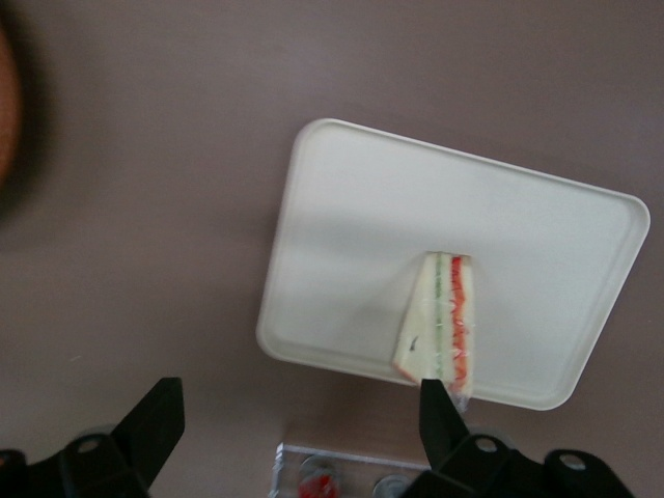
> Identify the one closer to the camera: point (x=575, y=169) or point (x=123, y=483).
point (x=123, y=483)
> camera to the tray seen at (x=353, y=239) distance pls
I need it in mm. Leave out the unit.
423
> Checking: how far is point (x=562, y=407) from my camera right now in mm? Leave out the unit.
489
